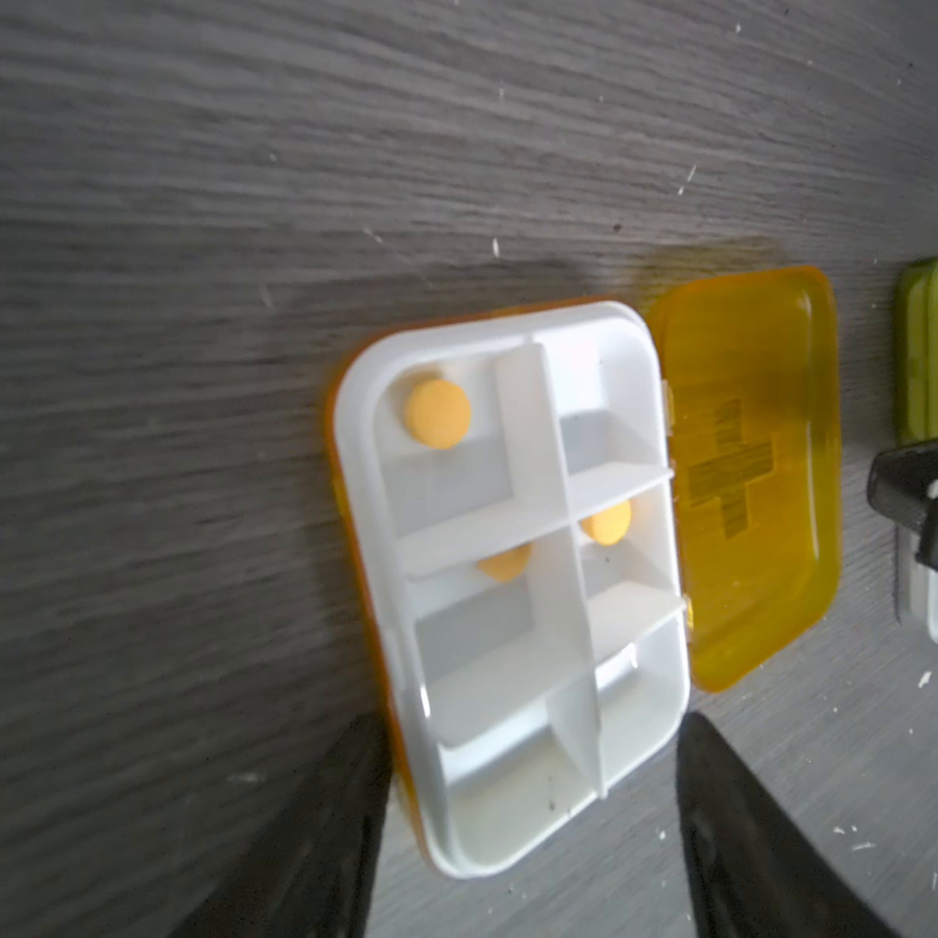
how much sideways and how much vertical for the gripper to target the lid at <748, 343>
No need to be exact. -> Right by 6cm / up by 5cm
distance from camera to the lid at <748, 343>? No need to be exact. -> 14cm
